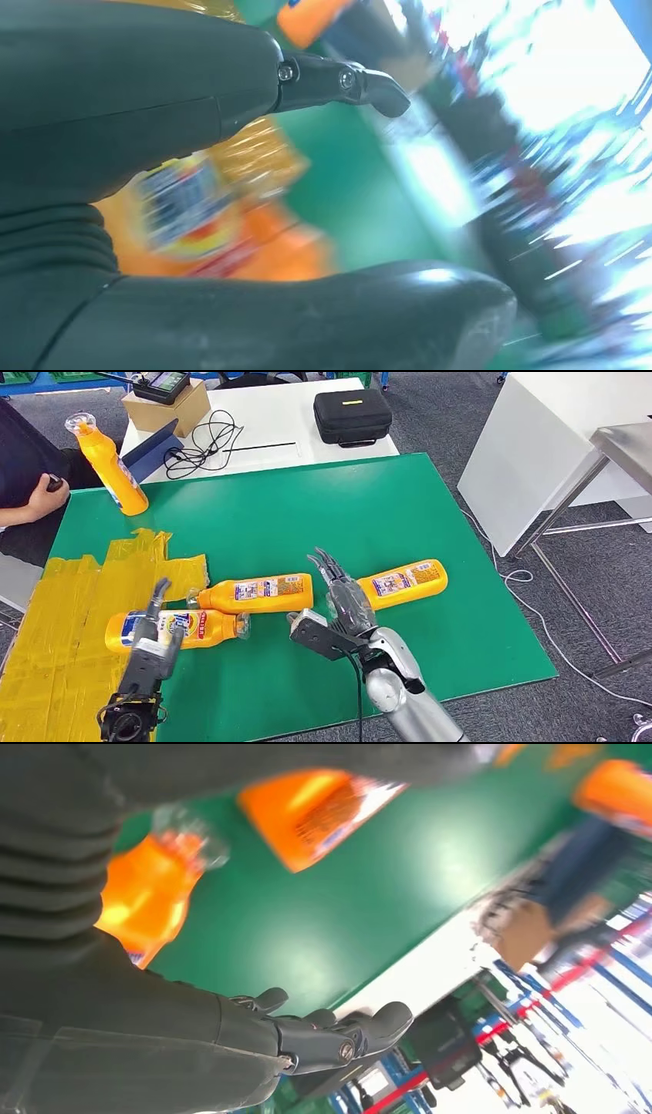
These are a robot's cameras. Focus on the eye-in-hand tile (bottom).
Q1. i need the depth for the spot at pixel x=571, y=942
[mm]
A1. The spot at pixel x=571, y=942 sits 877 mm from the camera.

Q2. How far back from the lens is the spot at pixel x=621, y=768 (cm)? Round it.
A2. The spot at pixel x=621, y=768 is at a depth of 60 cm.

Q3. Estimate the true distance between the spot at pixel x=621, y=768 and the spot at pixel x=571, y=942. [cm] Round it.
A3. Between the spot at pixel x=621, y=768 and the spot at pixel x=571, y=942, the distance is 45 cm.

